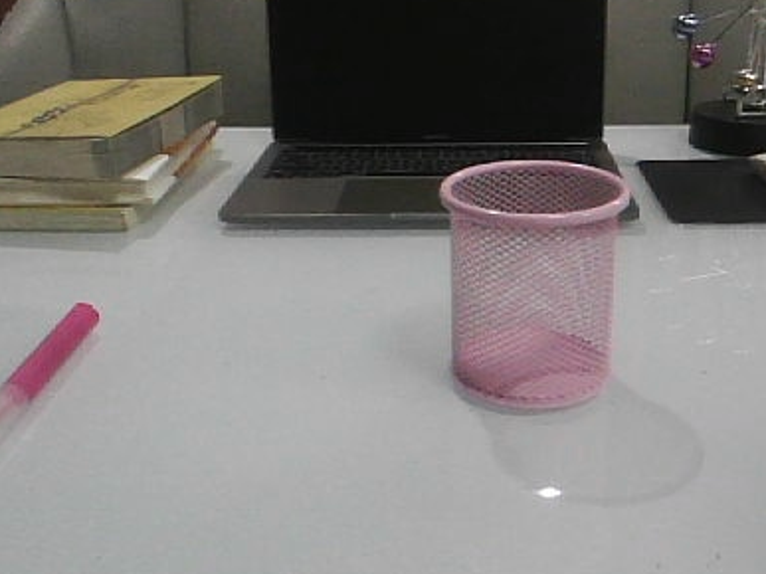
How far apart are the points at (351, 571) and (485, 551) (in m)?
0.05
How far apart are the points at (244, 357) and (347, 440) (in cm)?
10.7
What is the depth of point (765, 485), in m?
0.41
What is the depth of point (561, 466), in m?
0.43
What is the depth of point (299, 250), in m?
0.66
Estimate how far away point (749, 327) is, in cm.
54.7
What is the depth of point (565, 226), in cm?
42.1
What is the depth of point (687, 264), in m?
0.64
